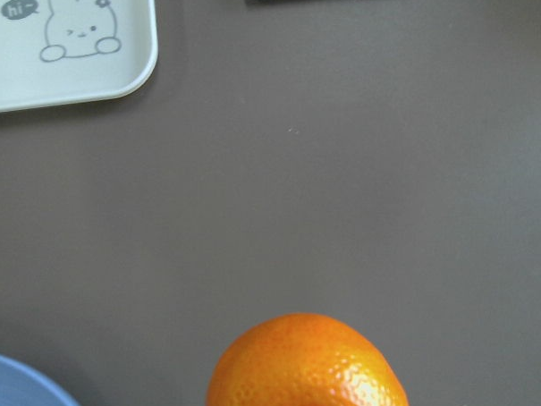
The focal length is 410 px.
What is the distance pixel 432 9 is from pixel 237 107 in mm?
146

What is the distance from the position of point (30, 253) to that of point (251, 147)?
0.171 metres

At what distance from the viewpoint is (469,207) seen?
26.3cm

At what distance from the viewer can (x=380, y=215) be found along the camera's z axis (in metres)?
0.268

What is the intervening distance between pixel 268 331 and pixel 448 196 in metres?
0.179

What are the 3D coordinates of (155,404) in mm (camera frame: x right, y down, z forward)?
(-76, 133, 272)

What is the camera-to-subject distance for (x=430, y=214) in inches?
10.43

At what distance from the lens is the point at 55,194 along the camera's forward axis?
0.951 feet

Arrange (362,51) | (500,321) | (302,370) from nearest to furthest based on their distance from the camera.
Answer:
(302,370)
(500,321)
(362,51)

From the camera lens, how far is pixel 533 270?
0.841 ft

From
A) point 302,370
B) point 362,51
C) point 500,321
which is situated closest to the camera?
point 302,370

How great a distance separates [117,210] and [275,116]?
0.126 meters

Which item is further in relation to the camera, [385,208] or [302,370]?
[385,208]

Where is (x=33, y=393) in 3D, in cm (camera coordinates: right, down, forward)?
(-15.0, 12.1, 26.0)

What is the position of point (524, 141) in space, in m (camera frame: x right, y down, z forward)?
(0.162, -0.039, 0.263)

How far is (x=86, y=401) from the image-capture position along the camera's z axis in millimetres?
276

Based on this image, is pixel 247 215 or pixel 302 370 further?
pixel 247 215

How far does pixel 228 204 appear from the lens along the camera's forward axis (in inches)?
10.96

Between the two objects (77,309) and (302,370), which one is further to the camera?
(77,309)

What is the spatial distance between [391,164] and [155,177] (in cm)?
15.9

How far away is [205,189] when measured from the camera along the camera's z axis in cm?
28.1

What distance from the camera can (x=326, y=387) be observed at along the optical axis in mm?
118

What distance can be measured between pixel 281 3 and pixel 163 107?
10.9 centimetres
